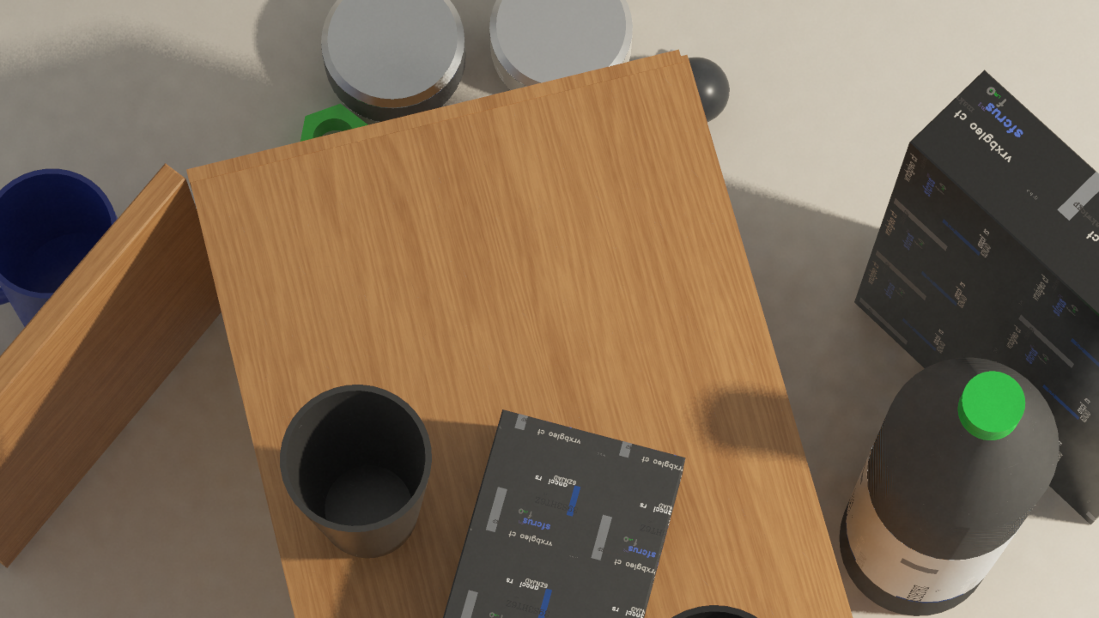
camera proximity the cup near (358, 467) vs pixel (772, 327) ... The cup near (358, 467).
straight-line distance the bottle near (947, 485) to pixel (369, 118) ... 0.5 m.
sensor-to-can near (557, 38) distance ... 1.8 m.
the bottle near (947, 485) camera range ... 1.5 m.
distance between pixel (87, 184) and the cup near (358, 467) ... 0.3 m.
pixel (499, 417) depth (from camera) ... 1.5 m.
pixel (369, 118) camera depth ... 1.8 m.
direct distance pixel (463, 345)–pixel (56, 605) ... 0.3 m.
